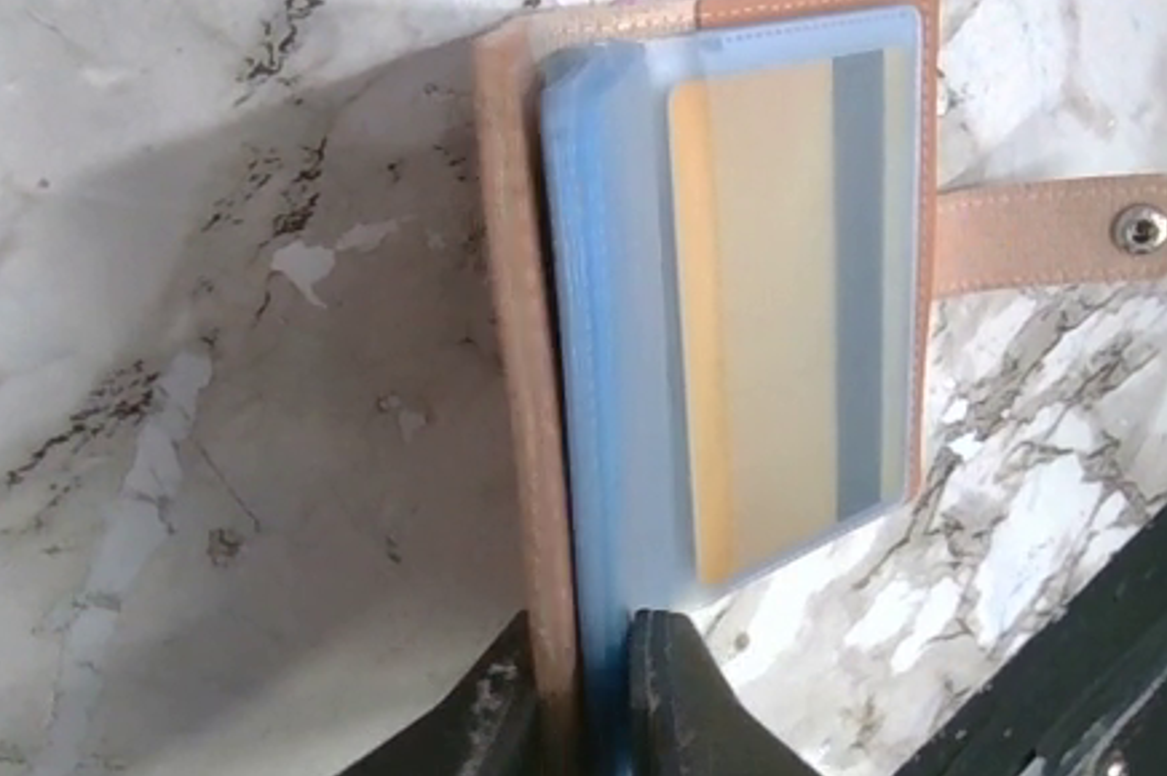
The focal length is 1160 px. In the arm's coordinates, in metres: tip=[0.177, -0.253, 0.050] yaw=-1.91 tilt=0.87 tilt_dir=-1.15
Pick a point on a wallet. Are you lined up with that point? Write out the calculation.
Wallet: at (1085, 228)
Where the gripper would land, going straight down: (442, 553)
Error right in the picture ≈ 0.127 m
Error up in the picture ≈ 0.044 m
Picture right, in the arm's axes = (cos(yaw), sin(yaw)) = (cos(-1.91), sin(-1.91)) = (-0.333, -0.943)
Picture up, in the arm's axes = (-sin(yaw), cos(yaw)) = (0.943, -0.333)
Move = error right · picture right + error up · picture up = 0.127 · (-0.333, -0.943) + 0.044 · (0.943, -0.333) = (-0.001, -0.134) m
Goal = tip + move = (0.177, -0.253) + (-0.001, -0.134) = (0.176, -0.387) m
Distance to move = √((-0.001)² + (-0.134)²) = 0.134 m
Lined up (within 0.02 m)? 0.134 ≥ 0.02, so no
